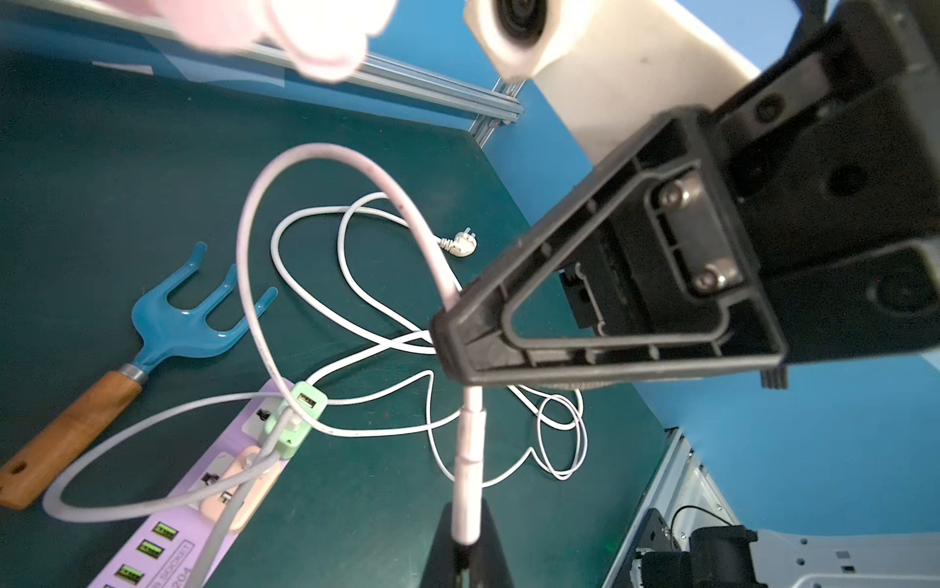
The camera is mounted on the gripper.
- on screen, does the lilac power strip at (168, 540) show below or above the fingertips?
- In the photo, the lilac power strip at (168, 540) is below the fingertips.
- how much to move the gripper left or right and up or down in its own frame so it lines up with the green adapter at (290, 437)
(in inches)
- The in-plane displacement from the gripper axis to the green adapter at (290, 437) amounts to 4.5 in left and 2.9 in down.
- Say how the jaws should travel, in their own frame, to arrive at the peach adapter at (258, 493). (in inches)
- Measured from the fingertips in gripper coordinates, the peach adapter at (258, 493) lies 5.3 in left, 4.0 in down and 3.2 in forward.
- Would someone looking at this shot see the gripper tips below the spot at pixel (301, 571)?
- Nope.
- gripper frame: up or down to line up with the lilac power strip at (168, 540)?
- Go down.
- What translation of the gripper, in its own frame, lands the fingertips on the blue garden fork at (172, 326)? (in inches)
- Go 9.0 in left, 1.2 in down and 6.5 in forward.
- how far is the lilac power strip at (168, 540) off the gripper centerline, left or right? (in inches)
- Estimate: 6.9 in left.
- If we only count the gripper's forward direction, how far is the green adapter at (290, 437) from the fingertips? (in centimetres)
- 9.8 cm ahead.
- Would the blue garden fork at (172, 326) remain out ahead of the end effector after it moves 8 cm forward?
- yep
